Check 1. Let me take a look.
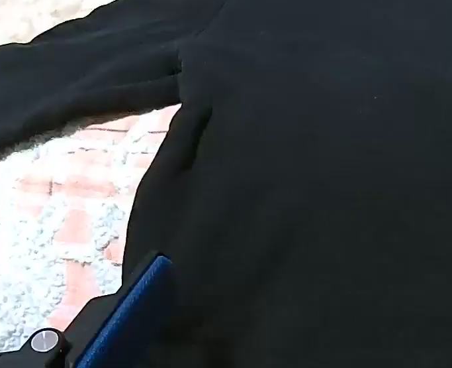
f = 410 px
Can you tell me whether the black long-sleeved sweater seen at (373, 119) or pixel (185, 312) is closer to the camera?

pixel (185, 312)

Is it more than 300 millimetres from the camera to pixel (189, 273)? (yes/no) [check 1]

no

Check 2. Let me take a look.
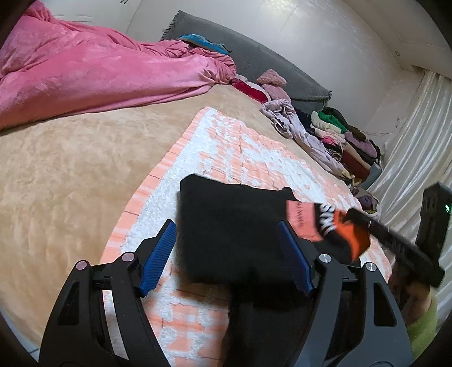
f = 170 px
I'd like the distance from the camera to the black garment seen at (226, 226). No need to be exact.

about 194 millimetres

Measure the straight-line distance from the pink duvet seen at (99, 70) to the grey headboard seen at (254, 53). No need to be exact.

about 1911 millimetres

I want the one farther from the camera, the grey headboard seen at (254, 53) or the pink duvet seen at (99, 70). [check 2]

the grey headboard

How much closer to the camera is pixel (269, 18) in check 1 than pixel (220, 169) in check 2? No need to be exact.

93 millimetres

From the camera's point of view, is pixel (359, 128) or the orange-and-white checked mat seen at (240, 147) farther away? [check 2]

pixel (359, 128)

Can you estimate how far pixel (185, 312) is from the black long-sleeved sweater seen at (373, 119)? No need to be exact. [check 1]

about 132 millimetres

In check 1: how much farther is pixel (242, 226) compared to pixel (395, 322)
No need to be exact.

about 32 millimetres

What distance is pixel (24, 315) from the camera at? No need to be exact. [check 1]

about 189 millimetres

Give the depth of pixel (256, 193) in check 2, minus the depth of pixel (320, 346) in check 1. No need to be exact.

150 millimetres

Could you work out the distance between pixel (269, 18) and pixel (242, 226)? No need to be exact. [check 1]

about 151 millimetres

